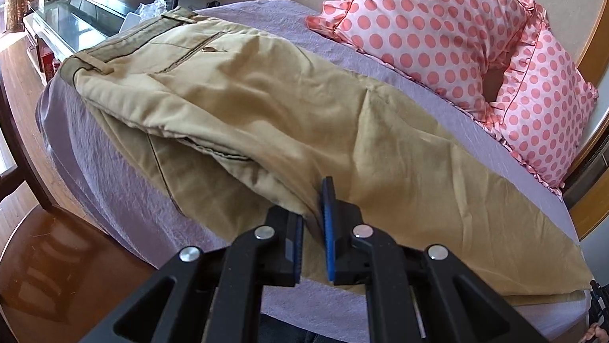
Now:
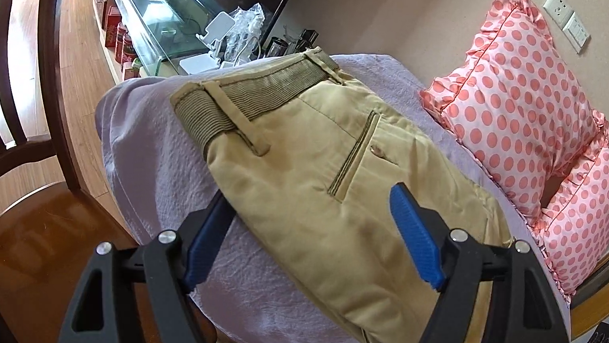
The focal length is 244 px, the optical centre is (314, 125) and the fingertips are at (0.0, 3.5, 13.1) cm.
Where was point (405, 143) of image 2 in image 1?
[242, 38]
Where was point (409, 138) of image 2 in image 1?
[249, 36]
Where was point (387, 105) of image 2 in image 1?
[239, 26]
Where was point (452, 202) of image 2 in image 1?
[303, 78]
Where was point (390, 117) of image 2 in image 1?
[239, 31]
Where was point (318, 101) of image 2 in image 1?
[163, 38]
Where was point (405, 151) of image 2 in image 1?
[240, 42]
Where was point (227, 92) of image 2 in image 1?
[91, 54]
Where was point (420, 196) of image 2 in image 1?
[250, 70]
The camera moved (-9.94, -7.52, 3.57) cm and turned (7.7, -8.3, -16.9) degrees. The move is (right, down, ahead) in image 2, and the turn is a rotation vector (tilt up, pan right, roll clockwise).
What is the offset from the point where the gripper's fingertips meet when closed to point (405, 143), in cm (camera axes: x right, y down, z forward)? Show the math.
Same point in image 1: (242, 38)
Lens distortion: too large to triangulate
Depth by eye ≈ 20.0 cm
Right of the camera ≈ 7.9 cm
Down from the camera ≈ 1.6 cm
Offset = (right, down, depth) - fingertips = (7.9, 1.6, 20.0) - (0.0, 3.5, 13.1) = (7.9, -1.9, 6.9) cm
Would the fingertips close on that exact spot? no
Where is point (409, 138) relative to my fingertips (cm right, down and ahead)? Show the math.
Same point in image 1: (249, 36)
Lens distortion: too large to triangulate
Depth by eye ≈ 20.9 cm
Right of the camera ≈ 8.6 cm
Down from the camera ≈ 1.2 cm
Offset = (right, down, depth) - fingertips = (8.6, 1.2, 20.9) - (0.0, 3.5, 13.1) = (8.6, -2.3, 7.8) cm
Would the fingertips close on that exact spot? no
